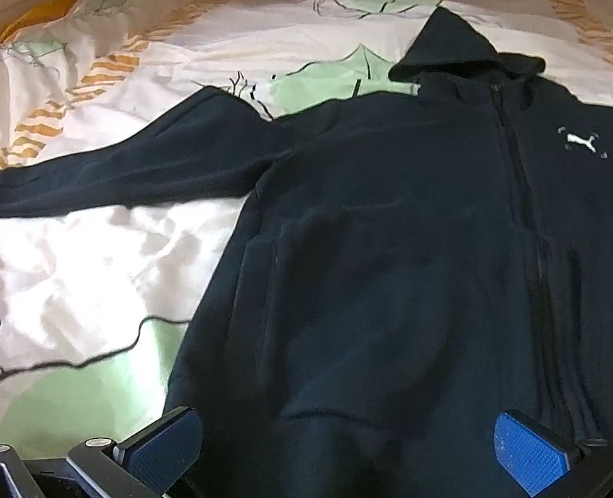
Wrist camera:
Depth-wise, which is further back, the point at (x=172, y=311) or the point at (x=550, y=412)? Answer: the point at (x=172, y=311)
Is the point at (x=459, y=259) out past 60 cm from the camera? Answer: no
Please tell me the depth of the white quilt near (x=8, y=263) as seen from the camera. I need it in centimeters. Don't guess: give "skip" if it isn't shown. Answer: approx. 33.5 cm
